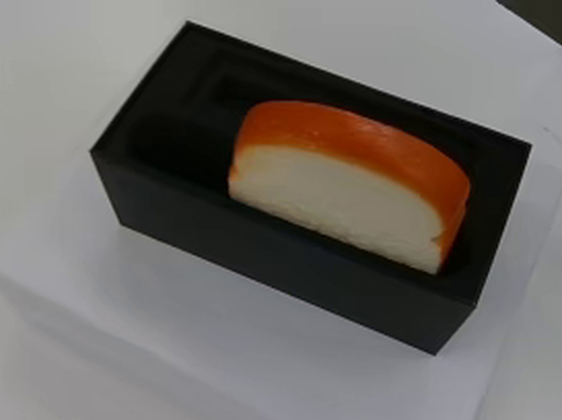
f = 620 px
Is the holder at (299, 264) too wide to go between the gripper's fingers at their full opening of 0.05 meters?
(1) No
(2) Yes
2
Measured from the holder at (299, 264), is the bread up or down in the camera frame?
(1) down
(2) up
2
